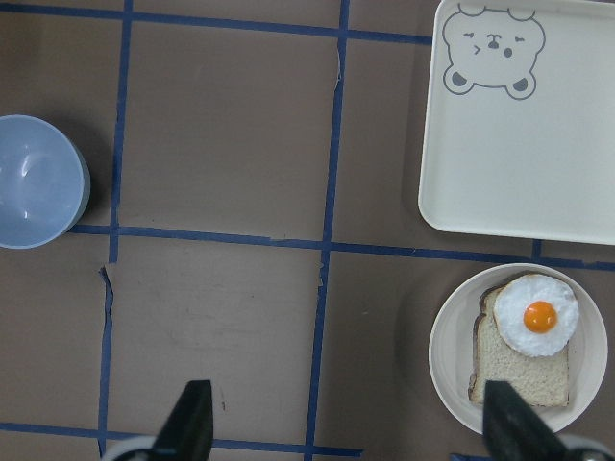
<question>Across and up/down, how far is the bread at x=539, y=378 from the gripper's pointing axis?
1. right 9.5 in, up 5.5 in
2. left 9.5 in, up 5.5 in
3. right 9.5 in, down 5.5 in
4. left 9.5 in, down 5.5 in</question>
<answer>3. right 9.5 in, down 5.5 in</answer>
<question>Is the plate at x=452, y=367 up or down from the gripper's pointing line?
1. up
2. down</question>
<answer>2. down</answer>
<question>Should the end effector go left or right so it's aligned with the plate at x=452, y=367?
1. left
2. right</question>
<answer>2. right</answer>
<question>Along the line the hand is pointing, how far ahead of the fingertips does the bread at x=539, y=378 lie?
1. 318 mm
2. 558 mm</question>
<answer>1. 318 mm</answer>
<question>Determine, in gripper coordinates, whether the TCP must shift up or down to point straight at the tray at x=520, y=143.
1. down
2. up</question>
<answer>2. up</answer>
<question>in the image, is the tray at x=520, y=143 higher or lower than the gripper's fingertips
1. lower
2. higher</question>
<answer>2. higher</answer>
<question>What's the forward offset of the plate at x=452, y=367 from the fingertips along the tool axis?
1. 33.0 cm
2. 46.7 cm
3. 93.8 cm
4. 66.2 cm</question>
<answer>1. 33.0 cm</answer>
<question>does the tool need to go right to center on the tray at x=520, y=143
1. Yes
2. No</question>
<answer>1. Yes</answer>
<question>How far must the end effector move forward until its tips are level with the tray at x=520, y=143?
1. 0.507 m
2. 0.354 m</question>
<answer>2. 0.354 m</answer>
